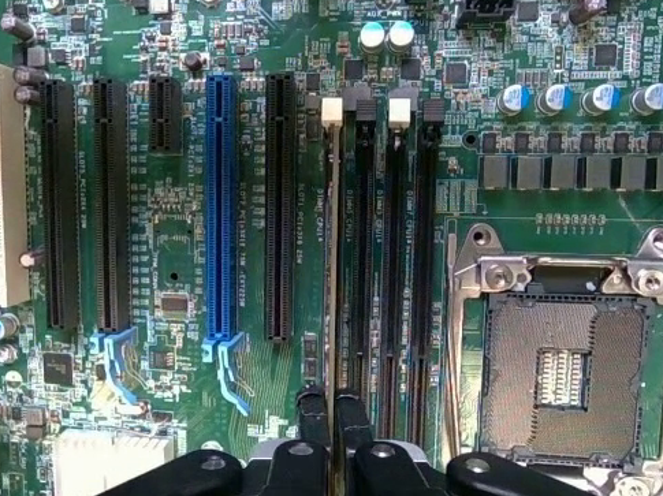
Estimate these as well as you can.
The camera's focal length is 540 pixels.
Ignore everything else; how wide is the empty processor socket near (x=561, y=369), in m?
0.049 m
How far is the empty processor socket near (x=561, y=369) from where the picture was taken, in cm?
17.9 cm
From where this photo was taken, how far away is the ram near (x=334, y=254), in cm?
18.3 cm
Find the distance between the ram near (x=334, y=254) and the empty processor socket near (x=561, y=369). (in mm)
85 mm
